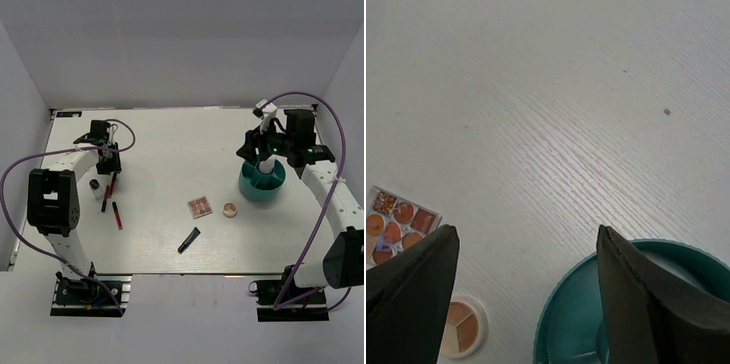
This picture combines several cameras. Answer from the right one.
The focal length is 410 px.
> The palette located at x=393, y=226: left or right of the hand?
left
> I need to center on the teal cup located at x=570, y=352. Shift left or right?
right
> What's the along-axis gap between the gripper tips and the teal cup located at x=570, y=352? [centimeters] Number only.
2.5
